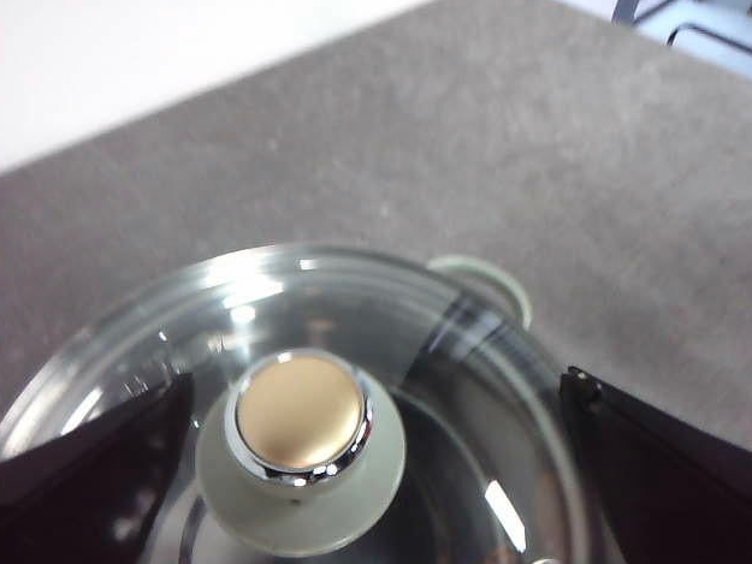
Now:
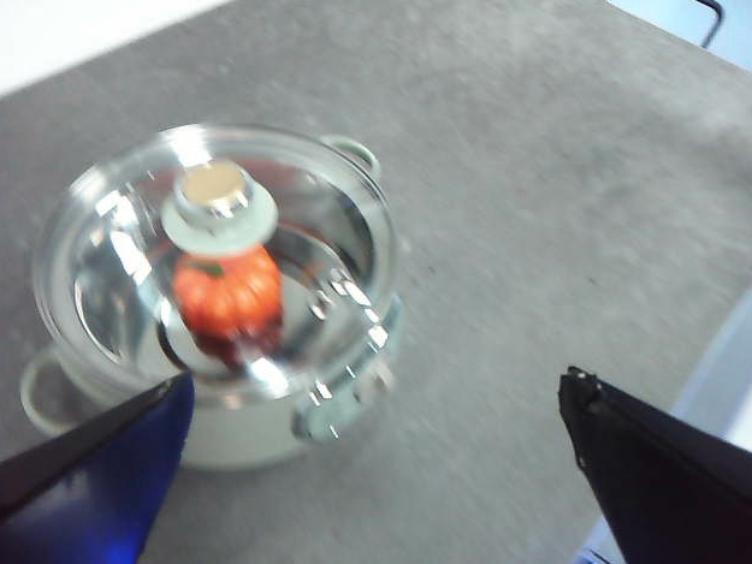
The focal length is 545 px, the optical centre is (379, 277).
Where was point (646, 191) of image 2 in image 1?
out of view
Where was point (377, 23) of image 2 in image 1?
[452, 89]
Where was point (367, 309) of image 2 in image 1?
out of view
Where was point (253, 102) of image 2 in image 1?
[310, 187]
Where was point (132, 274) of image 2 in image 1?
hidden
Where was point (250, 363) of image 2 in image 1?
out of view
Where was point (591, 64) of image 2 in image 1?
[721, 139]
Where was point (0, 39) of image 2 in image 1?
out of view
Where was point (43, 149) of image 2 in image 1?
[39, 250]
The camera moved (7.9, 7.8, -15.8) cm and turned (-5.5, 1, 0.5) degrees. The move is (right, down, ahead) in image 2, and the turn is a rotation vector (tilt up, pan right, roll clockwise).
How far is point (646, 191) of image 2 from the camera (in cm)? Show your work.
Same point in image 1: out of view, so can't triangulate
Depth by eye ~ 62.8 cm
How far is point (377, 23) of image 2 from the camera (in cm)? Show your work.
Same point in image 1: (452, 89)
Lens distortion: small
With the camera's turn undone = (452, 89) rotated by (5.5, -1, -0.5) degrees = (443, 28)
Parallax in x = 443 - 377 = 66 px
Pixels from centre = 443 - 379 = 64 px
Depth = (focal length * move right - pixels from centre * move ahead) / parallax = (545 * 7.9 - 64 * (-15.8)) / 66 = (4305.5 - (-1011.2)) / 66 = 5316.7 / 66 = 80.6 cm
